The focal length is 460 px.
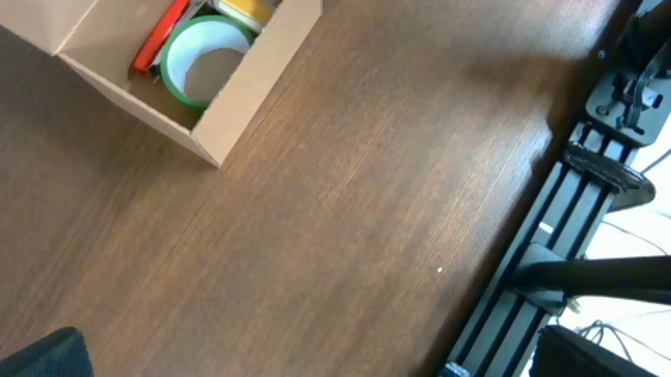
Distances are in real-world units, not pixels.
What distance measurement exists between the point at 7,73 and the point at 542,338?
542 mm

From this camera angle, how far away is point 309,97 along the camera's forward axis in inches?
17.87

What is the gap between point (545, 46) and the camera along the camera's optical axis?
0.470 meters

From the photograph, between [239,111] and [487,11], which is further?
[487,11]

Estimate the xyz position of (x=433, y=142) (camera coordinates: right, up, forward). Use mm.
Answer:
(95, 45, 449)

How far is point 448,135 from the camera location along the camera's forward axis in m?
0.451

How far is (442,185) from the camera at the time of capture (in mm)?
442

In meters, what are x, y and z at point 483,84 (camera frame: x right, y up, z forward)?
(0.147, 0.104, 0.461)

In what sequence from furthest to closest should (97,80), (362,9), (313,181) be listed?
1. (362,9)
2. (313,181)
3. (97,80)

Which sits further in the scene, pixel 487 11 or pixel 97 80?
pixel 487 11

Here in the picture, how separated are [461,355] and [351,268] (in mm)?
121

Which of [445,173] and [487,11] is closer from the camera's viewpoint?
[445,173]

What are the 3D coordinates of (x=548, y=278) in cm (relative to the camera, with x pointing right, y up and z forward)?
(16.6, -7.0, 36.2)

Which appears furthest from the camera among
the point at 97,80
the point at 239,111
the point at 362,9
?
the point at 362,9

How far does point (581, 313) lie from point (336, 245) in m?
0.233

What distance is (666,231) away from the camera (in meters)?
0.442

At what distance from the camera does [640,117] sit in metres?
0.426

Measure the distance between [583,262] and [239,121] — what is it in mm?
302

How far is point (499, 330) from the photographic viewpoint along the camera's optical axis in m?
0.401

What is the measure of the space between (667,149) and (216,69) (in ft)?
1.480

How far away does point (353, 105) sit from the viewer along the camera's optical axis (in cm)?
45.4

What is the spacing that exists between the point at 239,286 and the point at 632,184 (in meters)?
0.361

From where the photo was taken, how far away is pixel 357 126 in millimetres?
450
